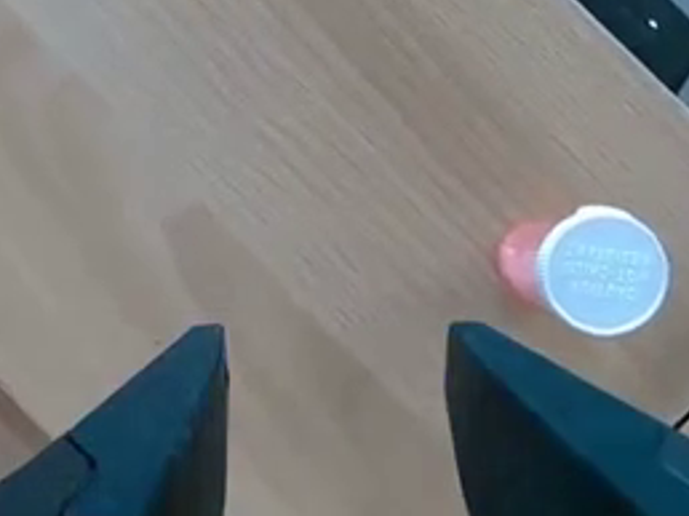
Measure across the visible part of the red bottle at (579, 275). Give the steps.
Actual size ≈ 2.6 cm
Edge pixels: (557, 316), (617, 209)
Apparent size = sqrt((617 - 557)^2 + (316 - 209)^2) = 123 px
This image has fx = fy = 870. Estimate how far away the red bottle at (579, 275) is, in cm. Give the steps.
Distance from the camera = focal length * actual size / apparent size = 870 * 2.6 / 123 = 18.4 cm
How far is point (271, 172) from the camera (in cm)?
25.0
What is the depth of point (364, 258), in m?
0.247
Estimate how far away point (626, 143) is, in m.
0.243
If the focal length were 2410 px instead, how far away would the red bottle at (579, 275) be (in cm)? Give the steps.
Distance from the camera = focal length * actual size / apparent size = 2410 * 2.6 / 123 = 50.9 cm
